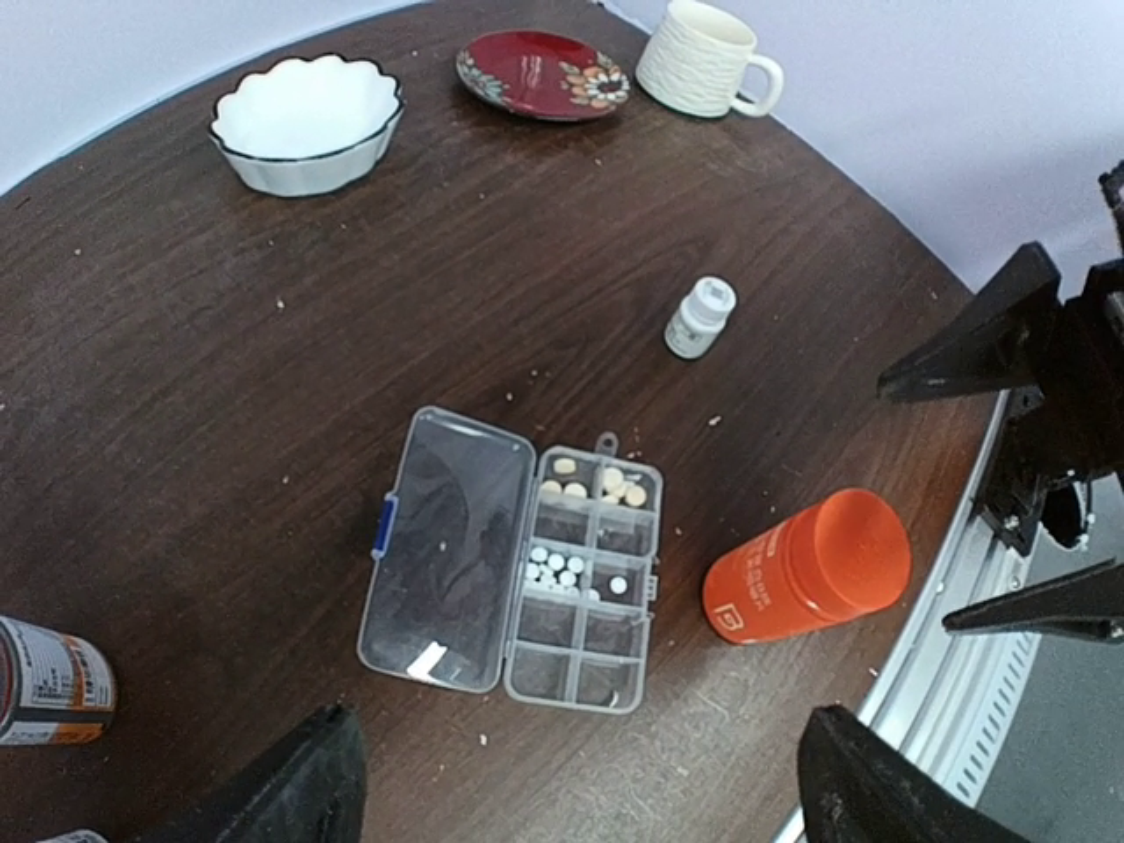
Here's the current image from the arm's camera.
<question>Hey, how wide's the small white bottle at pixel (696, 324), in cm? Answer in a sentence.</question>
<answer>The real-world width of the small white bottle at pixel (696, 324) is close to 2.9 cm.</answer>
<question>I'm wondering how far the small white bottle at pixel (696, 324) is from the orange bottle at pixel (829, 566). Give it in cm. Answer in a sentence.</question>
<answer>The estimated distance from the small white bottle at pixel (696, 324) to the orange bottle at pixel (829, 566) is 17.8 cm.</answer>
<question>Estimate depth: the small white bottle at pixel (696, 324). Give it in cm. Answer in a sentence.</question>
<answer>The small white bottle at pixel (696, 324) lies at roughly 34.1 cm from the camera.</answer>
